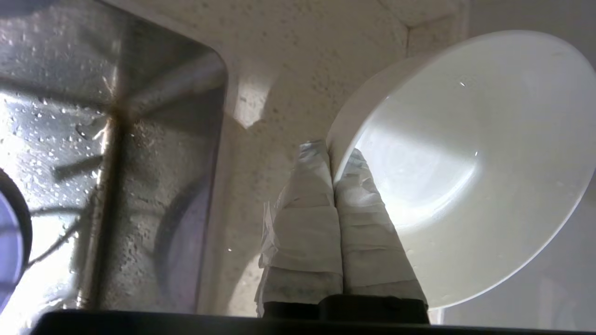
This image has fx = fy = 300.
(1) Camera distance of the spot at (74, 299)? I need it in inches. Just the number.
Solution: 12.8
